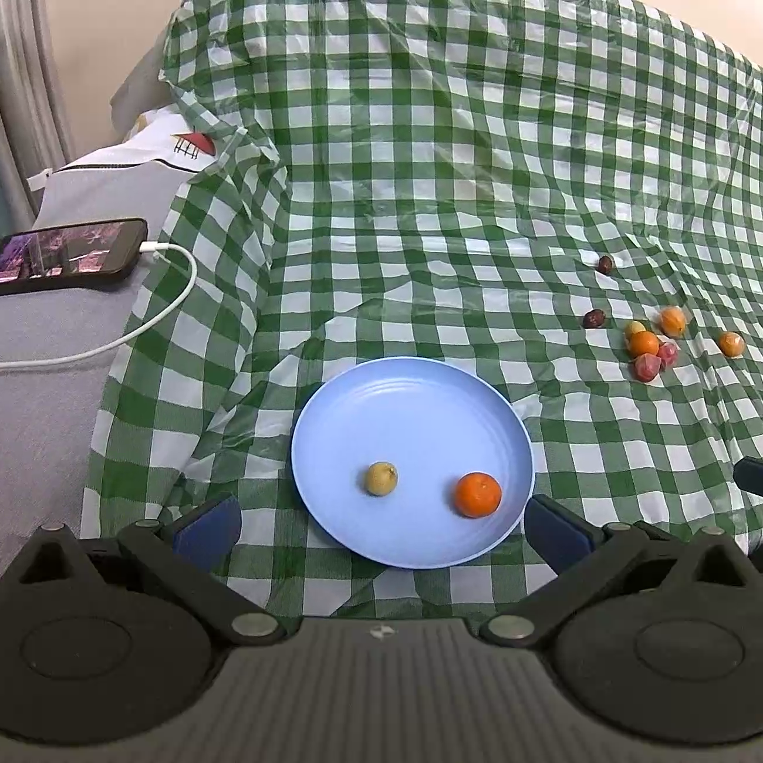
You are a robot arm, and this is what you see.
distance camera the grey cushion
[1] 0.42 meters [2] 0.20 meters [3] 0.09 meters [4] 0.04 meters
[2]

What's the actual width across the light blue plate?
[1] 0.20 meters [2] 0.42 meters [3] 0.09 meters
[1]

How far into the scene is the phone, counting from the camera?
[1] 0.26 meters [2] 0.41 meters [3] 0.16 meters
[1]

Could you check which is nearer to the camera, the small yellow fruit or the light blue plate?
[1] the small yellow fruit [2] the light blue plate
[1]

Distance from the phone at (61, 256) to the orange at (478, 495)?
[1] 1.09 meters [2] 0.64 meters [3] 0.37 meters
[3]

